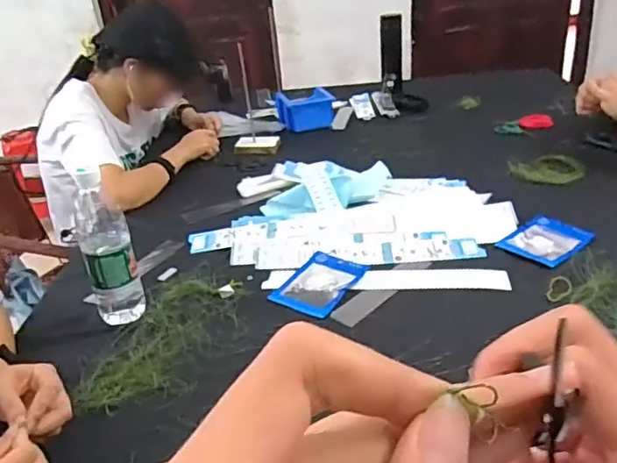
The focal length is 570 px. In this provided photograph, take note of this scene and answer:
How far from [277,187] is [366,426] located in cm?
109.8

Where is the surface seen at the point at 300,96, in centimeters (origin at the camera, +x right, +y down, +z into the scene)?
(-2.5, -40.1, 169.1)

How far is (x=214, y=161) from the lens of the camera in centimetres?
145.7

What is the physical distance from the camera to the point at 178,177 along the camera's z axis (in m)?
1.343

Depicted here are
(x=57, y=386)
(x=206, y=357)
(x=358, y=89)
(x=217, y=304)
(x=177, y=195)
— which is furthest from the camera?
(x=358, y=89)

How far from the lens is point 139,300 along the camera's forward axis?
0.853 m

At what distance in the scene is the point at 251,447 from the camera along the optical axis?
122mm

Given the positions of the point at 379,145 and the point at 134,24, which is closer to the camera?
the point at 134,24

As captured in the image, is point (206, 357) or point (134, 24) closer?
point (206, 357)

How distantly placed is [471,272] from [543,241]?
17.1 centimetres

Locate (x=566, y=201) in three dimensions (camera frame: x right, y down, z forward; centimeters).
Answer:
(50.9, -6.0, 112.5)

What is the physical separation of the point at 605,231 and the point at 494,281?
282mm

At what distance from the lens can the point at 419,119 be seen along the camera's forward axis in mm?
1647

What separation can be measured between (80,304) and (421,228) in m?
0.569

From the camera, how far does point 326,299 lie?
840mm

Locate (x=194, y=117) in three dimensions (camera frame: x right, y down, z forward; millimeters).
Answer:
(-340, -340, 1697)

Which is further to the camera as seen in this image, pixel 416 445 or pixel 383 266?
pixel 383 266

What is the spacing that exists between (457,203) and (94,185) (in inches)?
24.70

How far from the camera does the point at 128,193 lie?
117.4 centimetres

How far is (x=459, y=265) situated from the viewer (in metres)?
0.914

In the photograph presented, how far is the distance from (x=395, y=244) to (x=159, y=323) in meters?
0.403

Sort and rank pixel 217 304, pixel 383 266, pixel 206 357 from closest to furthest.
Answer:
pixel 206 357, pixel 217 304, pixel 383 266

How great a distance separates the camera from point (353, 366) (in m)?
0.133
